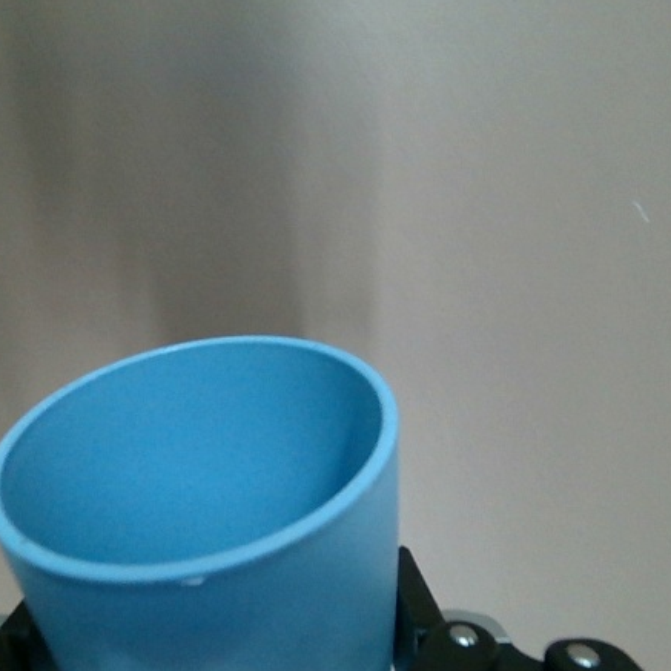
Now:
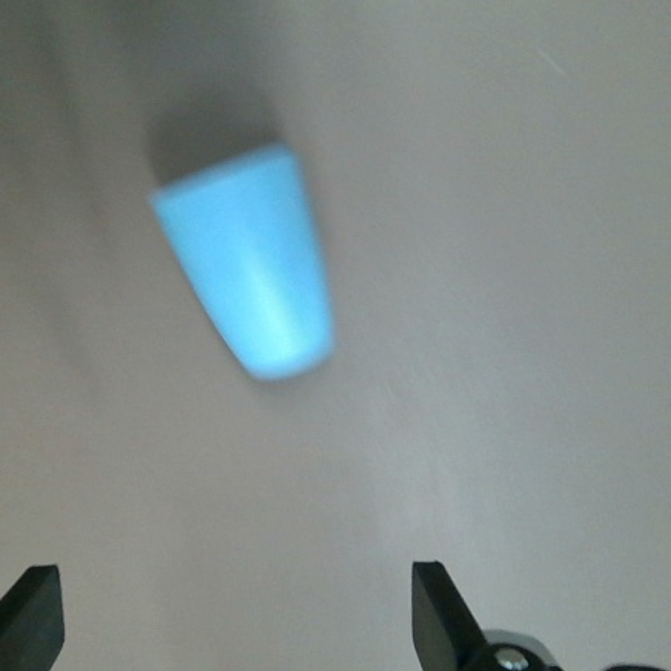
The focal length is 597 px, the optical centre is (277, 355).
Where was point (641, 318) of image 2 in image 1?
out of view
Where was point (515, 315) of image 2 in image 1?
[536, 518]
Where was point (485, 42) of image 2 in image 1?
[575, 179]
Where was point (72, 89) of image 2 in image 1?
[44, 95]
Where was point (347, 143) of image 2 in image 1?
[379, 255]
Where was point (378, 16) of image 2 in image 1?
[453, 113]
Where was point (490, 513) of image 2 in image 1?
out of view
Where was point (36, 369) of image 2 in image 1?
out of view
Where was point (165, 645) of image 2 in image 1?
out of view
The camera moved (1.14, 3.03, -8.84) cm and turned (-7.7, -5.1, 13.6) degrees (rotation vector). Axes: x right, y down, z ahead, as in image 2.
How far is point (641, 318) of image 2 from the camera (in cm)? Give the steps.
Same point in image 1: out of view, so can't triangulate
Depth by eye ≈ 34.9 cm
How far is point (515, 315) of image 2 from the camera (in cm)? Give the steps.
Same point in image 1: (536, 518)
Lens distortion: small
Without the rotation = (536, 518) rotated by (7.7, 5.1, -13.6) degrees = (618, 368)
Parallax in x = 618 − 515 = 103 px
Pixels from centre = 618 − 277 = 341 px
Depth = (focal length × move right − pixels from centre × move ahead) ÷ parallax = (597 × 1.14 − 341 × (-8.84)) ÷ 103 = (680.58 − (-3014.44)) ÷ 103 = 3695.02 ÷ 103 = 35.9 cm
